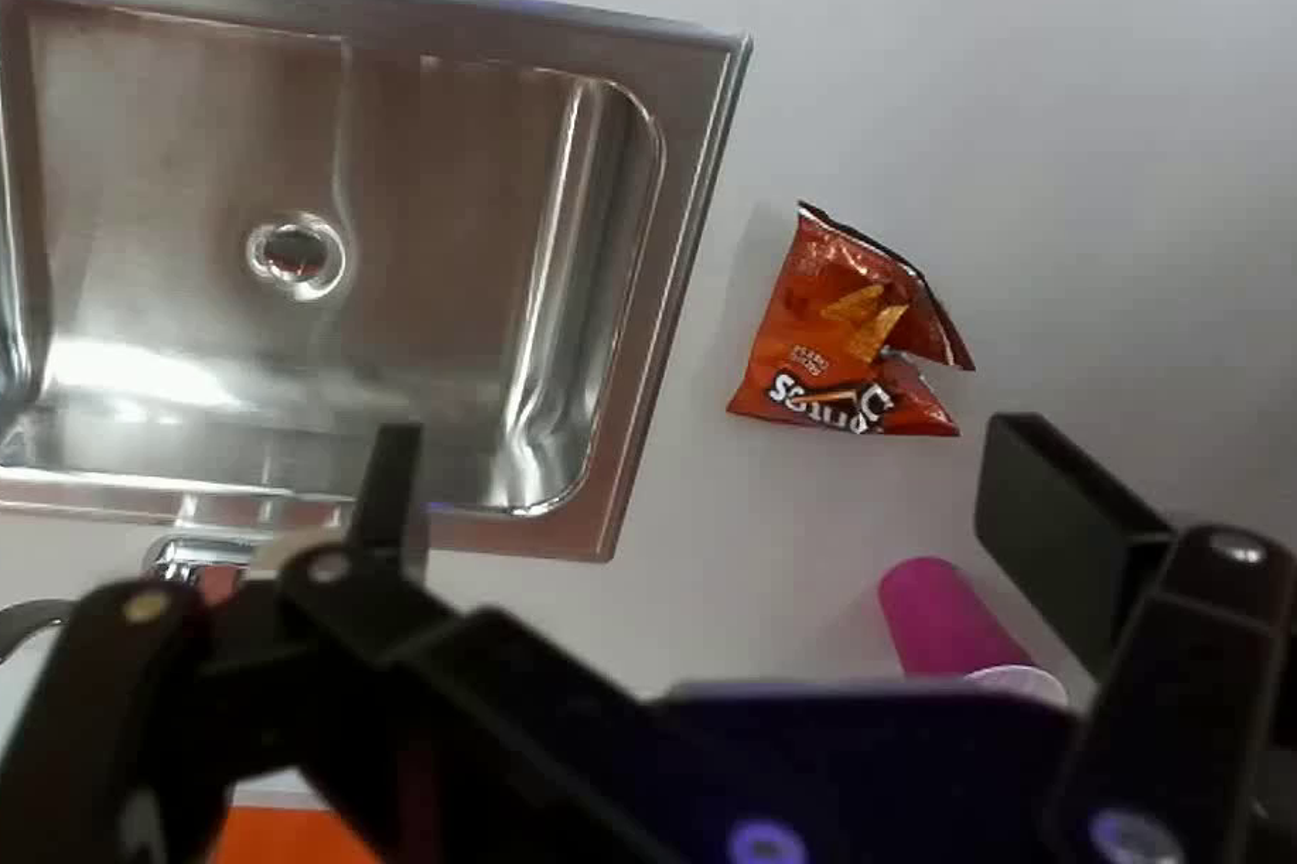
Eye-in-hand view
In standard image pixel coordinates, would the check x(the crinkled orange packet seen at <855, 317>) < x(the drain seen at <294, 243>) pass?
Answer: No
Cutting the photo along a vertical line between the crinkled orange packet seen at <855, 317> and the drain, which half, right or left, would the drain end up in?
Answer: Left
